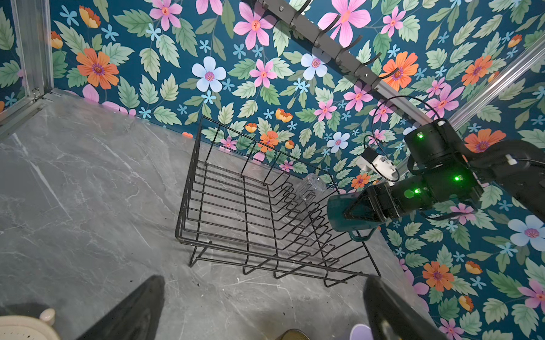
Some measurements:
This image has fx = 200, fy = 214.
### Is the point at (x=407, y=279) more remote from the camera than the point at (x=260, y=96)? (Y/N)
Y

### How far is the point at (x=124, y=107) from where the picture was taken? Tell me briefly.
0.552 metres or so.

### Does the point at (x=361, y=47) sit beyond the 1 metre mark from the camera? (Y/N)
N

### What's the distance to the point at (x=164, y=110) from the camera position? Tell me briefly.
0.579 metres or so.

### How far away from the viewer does the point at (x=459, y=83) sit? Answer in a sentence.
I'd say 0.704 metres.

### How much distance separates the camera from the point at (x=96, y=335)? Tell me briefly.
Maybe 0.060 metres.

### Next, the distance between the point at (x=164, y=110) and the point at (x=459, y=83). Answer in a sentence.
The distance is about 0.951 metres.

